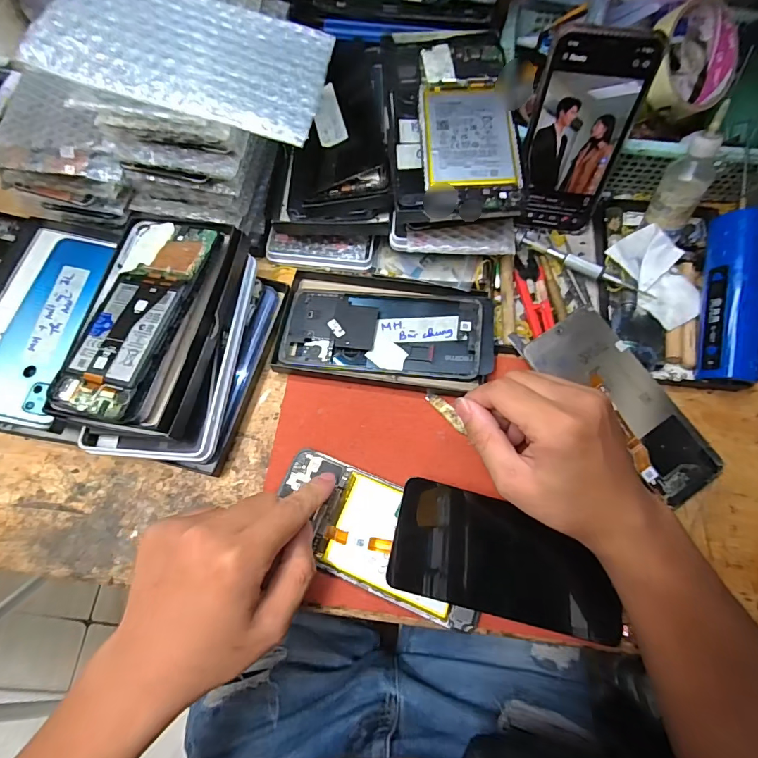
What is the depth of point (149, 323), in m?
0.312
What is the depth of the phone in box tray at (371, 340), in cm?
35.9
